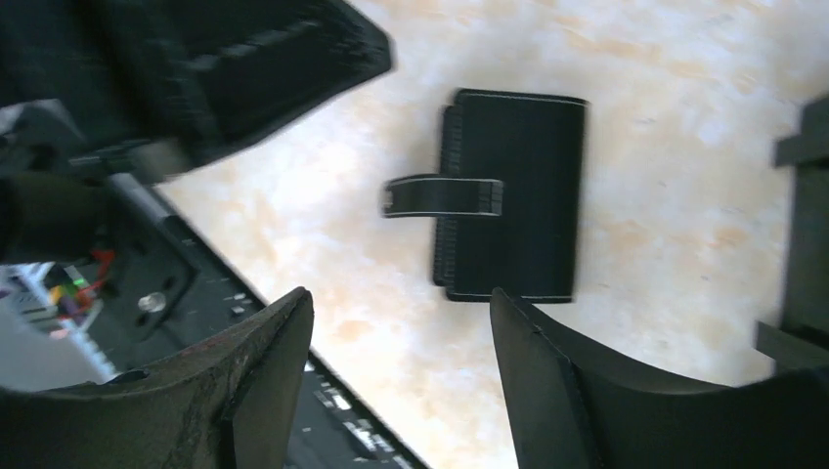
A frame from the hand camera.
Is the black card holder at pixel <499, 197> positioned less than 20 centimeters from the arm's fingertips?
=> yes
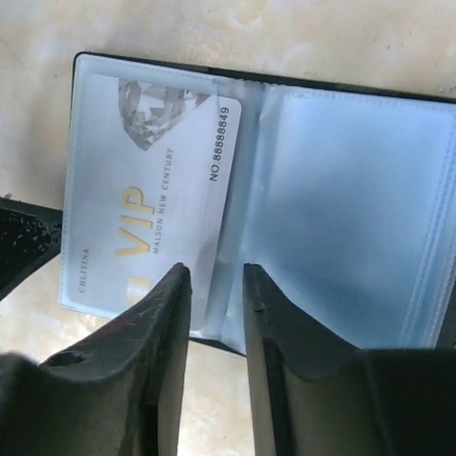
Is the pale VIP card at pixel <154, 132> positioned less than 8 centimeters from the arm's fingertips?
=> yes
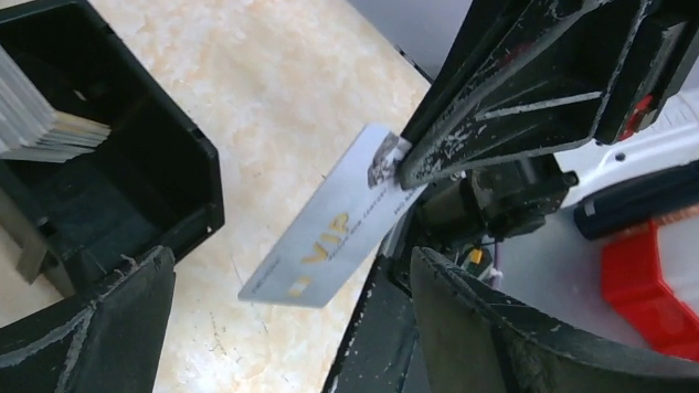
Is the pale VIP card at pixel <359, 203> positioned less than 9 centimeters from the arm's fingertips?
=> yes
